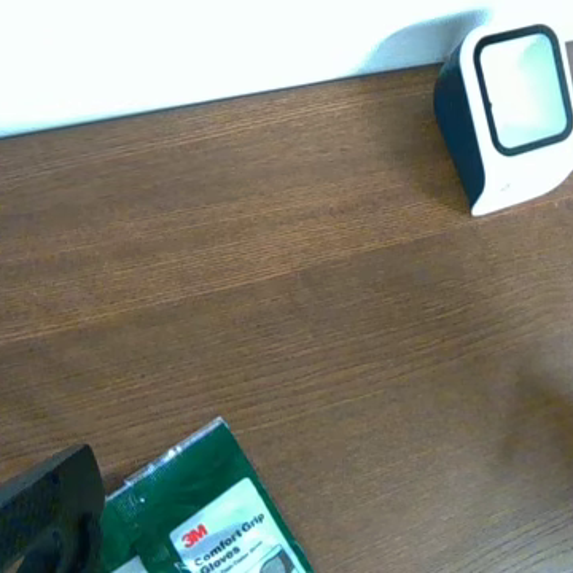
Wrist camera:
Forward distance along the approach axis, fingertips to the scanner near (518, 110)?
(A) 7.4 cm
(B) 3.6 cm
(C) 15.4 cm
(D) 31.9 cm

D

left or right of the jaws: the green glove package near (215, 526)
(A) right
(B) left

B

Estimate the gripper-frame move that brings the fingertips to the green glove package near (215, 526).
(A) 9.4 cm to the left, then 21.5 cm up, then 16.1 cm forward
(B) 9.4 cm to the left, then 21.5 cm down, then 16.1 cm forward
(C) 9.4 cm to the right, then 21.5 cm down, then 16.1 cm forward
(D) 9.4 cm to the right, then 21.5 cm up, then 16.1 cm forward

B

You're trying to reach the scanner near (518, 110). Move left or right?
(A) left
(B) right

B

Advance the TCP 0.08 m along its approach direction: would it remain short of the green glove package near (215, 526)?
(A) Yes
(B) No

A

